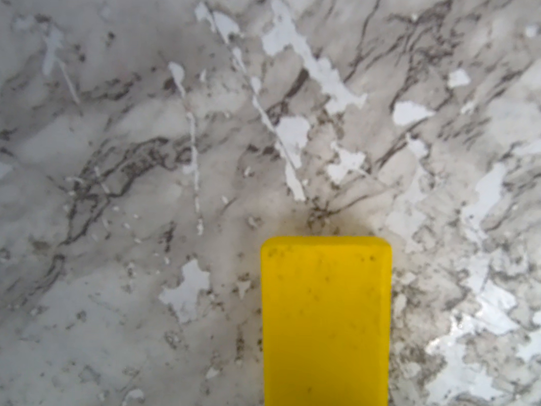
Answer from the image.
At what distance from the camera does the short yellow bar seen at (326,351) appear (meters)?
0.071 meters
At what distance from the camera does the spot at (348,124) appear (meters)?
0.087 meters
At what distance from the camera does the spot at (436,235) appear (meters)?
0.085 meters
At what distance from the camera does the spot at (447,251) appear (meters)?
0.085 meters
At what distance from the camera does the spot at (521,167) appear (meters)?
0.081 meters
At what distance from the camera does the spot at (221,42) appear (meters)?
0.091 meters
